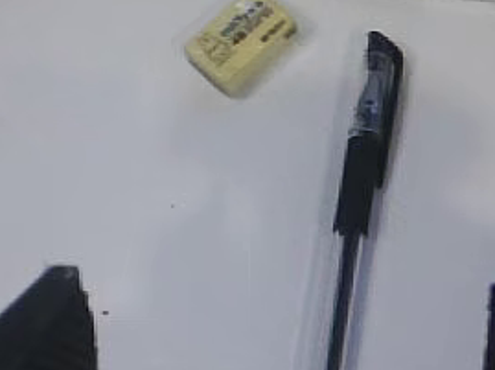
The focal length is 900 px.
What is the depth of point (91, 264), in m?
0.275
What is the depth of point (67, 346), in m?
0.104
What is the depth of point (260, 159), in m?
0.285
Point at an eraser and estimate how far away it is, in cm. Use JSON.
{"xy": [240, 41], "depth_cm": 29.2}
